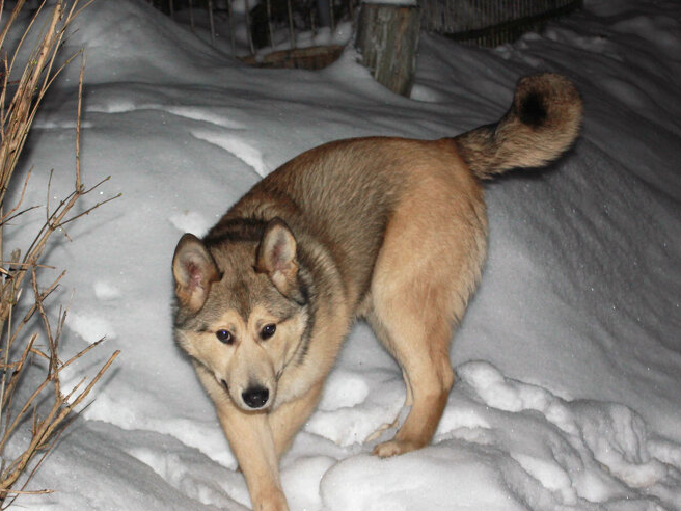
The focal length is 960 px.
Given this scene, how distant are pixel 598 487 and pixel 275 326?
1487 millimetres

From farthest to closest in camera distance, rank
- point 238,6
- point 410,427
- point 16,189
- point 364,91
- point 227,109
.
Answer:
1. point 238,6
2. point 364,91
3. point 227,109
4. point 16,189
5. point 410,427

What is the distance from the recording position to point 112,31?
6883 millimetres

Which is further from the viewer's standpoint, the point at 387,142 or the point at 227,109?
the point at 227,109

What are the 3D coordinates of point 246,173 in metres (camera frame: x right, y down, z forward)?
(-0.53, -0.46, 5.36)

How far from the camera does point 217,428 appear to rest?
13.8 feet

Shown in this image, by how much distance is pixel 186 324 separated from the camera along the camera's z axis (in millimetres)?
3792

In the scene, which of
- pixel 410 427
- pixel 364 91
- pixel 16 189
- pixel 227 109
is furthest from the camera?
pixel 364 91

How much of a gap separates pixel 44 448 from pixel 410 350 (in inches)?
64.8

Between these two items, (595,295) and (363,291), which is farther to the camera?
(595,295)

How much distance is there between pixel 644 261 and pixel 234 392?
11.6 feet

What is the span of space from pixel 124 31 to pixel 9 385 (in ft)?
14.9

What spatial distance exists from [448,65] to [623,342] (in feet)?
11.9

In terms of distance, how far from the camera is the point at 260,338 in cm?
369

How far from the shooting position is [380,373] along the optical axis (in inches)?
189

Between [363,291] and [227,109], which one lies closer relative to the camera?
[363,291]

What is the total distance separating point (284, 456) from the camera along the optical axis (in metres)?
4.13

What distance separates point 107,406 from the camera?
413 cm

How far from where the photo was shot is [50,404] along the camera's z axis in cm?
388

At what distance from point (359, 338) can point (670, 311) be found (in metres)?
1.97

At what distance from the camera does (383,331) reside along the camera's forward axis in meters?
4.46

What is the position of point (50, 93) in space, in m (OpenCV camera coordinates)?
(-1.90, -1.06, 6.18)

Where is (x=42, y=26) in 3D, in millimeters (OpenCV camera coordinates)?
(-2196, -1685, 6934)
